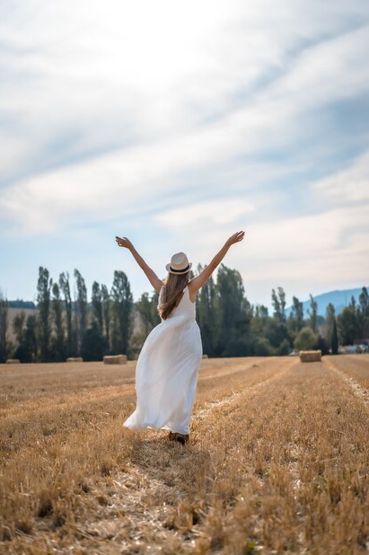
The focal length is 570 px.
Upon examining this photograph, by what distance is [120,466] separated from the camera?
5610mm

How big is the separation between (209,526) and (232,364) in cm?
3476

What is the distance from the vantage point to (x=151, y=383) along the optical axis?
715cm

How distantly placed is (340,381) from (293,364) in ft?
60.3

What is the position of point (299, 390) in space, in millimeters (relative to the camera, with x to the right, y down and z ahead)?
(2813, 2760, 13839)

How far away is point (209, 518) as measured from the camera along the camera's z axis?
381 centimetres

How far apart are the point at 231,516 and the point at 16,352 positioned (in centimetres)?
6386

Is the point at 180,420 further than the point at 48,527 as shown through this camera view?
Yes

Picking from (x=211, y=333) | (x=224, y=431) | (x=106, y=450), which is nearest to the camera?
(x=106, y=450)

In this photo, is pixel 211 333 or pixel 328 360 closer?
pixel 328 360

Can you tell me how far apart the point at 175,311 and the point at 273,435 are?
201 centimetres

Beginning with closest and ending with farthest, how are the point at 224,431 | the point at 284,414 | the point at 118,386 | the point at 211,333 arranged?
the point at 224,431, the point at 284,414, the point at 118,386, the point at 211,333

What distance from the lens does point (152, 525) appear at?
388 cm

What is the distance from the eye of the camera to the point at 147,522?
3952mm

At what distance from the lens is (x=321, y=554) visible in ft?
10.5

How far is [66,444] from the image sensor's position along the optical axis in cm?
664

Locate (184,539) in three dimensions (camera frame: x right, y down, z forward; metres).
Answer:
(0.00, 1.70, 3.67)

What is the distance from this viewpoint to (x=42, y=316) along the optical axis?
67742mm

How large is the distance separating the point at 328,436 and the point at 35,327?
207ft

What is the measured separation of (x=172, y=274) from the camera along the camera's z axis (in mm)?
7258

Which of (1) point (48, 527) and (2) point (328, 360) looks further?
(2) point (328, 360)

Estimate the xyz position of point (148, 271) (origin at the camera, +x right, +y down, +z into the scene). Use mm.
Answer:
(-482, -77, 7586)

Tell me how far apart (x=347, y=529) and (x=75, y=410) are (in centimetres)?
744
